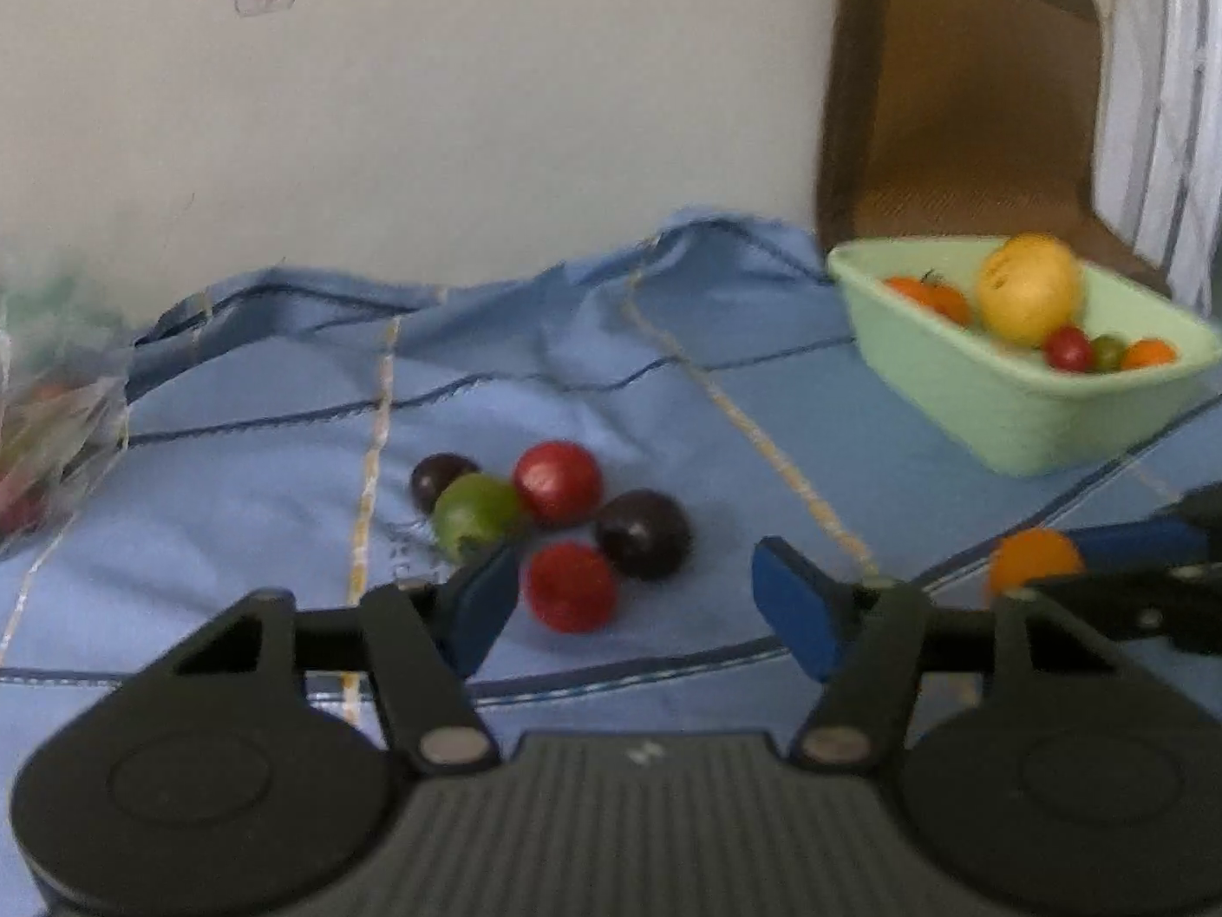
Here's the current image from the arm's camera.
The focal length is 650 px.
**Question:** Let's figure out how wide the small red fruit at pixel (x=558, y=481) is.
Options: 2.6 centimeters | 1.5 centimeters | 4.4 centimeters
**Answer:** 2.6 centimeters

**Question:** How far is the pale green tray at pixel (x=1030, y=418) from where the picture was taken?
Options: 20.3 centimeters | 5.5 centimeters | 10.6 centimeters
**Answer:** 20.3 centimeters

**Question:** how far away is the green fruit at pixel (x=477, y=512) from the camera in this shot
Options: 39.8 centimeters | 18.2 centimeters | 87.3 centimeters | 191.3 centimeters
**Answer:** 18.2 centimeters

